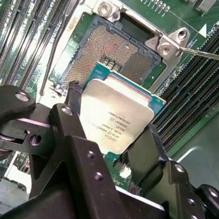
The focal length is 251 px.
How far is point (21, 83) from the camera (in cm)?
18.1
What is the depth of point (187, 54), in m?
0.166
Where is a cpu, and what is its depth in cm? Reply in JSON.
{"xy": [118, 127], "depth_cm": 15.0}
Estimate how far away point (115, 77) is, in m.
0.141
